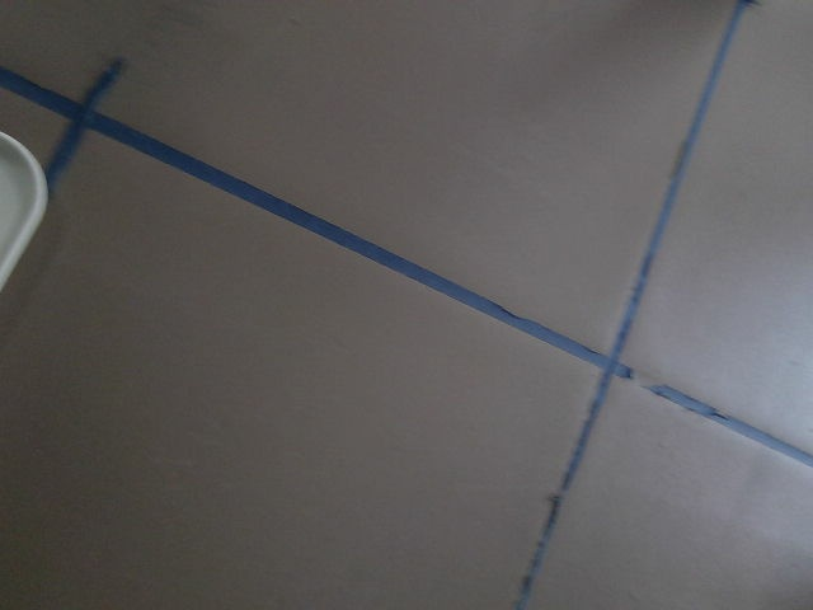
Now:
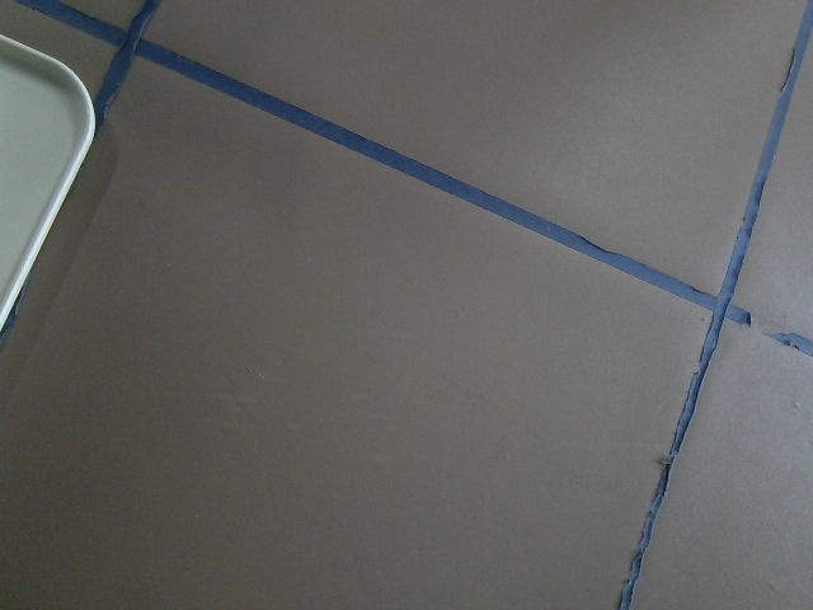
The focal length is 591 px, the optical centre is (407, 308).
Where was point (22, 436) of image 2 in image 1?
out of view
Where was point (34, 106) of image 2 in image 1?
out of view
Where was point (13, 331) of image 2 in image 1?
out of view
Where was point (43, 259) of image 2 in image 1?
out of view
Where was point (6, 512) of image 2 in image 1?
out of view
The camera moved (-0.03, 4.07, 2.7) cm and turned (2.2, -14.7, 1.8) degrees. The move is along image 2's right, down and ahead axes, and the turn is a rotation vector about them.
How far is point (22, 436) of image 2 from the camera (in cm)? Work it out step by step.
Match in image 1: out of view, so can't triangulate
Depth ≈ 31.0 cm
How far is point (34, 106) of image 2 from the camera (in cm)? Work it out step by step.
Match in image 1: out of view, so can't triangulate
Depth ≈ 31.3 cm
